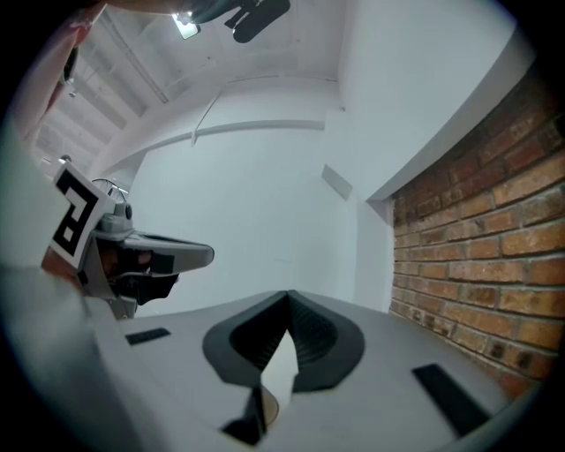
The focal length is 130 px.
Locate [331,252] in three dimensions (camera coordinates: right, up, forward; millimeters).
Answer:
(255, -165, 741)

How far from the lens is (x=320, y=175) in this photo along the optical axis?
2.779 feet

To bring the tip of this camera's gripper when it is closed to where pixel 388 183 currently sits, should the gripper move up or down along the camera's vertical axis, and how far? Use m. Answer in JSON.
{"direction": "up", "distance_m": 0.220}

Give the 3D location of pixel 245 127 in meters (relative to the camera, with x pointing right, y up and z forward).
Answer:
(-0.377, 0.882, 1.027)

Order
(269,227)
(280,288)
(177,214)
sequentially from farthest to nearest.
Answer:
(177,214) → (269,227) → (280,288)

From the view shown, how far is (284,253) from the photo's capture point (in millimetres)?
763

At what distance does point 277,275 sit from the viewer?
0.74 metres

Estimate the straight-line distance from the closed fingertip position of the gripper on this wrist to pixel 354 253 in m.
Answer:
0.61

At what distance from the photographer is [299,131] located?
97.5 cm

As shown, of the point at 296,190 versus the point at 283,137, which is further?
the point at 283,137

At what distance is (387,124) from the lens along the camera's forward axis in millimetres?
384

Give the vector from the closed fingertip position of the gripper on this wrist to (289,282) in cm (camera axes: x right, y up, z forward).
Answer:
(1.7, -27.5, 61.7)

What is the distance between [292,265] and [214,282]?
1.710 ft

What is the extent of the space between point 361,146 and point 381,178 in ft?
1.02

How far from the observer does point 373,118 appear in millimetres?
481

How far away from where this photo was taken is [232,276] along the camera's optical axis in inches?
29.71

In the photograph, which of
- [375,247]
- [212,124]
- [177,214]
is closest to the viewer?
[375,247]

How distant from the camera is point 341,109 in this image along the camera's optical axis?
3.055ft

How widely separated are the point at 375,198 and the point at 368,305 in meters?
0.53

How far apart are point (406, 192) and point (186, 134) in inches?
75.07

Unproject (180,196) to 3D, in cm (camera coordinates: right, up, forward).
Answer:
(-89.9, 23.7, 93.4)

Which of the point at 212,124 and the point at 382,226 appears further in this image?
the point at 212,124

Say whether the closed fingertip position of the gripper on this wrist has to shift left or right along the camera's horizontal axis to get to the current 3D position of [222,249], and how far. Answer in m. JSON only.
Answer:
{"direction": "left", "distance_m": 0.408}

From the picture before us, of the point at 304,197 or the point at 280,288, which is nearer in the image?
the point at 280,288

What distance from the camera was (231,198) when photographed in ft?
2.88

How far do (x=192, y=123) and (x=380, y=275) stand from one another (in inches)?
82.99

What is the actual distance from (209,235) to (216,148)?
776 millimetres
